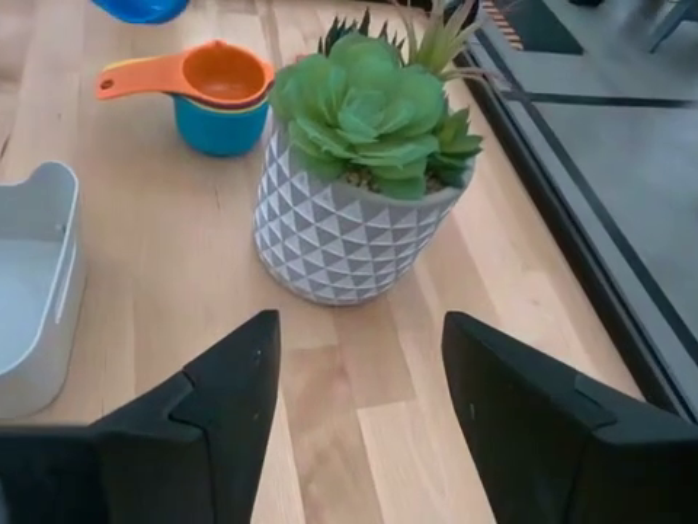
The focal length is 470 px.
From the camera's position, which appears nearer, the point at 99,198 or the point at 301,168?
the point at 301,168

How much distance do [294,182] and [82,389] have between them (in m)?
0.18

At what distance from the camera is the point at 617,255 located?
72.52 inches

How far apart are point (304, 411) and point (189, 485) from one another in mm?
268

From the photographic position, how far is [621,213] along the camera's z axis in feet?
6.57

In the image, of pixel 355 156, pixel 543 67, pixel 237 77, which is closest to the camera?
pixel 355 156

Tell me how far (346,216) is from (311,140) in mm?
49

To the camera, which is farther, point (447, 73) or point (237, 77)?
point (237, 77)

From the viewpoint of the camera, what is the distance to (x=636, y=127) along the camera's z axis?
2.45m

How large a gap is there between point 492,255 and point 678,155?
2507 mm

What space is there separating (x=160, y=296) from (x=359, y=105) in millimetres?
191

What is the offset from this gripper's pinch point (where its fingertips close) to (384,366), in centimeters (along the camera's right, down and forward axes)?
(2.1, 5.7, 23.4)

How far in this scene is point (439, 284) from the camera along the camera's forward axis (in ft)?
1.31

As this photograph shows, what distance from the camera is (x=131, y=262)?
1.097 ft

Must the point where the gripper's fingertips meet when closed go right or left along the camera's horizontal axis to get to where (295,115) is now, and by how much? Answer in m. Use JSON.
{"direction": "left", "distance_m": 0.032}

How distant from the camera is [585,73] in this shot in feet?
8.75

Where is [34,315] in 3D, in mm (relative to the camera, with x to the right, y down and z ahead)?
(-204, 34, 291)

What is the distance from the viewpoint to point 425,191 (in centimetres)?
27.8

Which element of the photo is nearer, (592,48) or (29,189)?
(29,189)

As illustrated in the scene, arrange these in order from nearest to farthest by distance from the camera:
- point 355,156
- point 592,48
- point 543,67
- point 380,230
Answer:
1. point 355,156
2. point 380,230
3. point 543,67
4. point 592,48

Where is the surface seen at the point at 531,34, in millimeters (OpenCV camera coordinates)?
(1061, -1329, 2787)

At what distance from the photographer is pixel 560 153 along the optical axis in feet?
7.04

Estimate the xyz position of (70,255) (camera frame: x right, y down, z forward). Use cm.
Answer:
(-16.2, -0.4, 26.3)

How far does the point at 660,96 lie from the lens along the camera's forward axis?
2.71 meters

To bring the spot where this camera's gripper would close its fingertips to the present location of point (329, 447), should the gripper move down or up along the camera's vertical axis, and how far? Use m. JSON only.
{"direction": "down", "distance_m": 0.101}

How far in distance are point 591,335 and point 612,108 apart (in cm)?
255.2

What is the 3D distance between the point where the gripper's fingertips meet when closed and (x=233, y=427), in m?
0.05
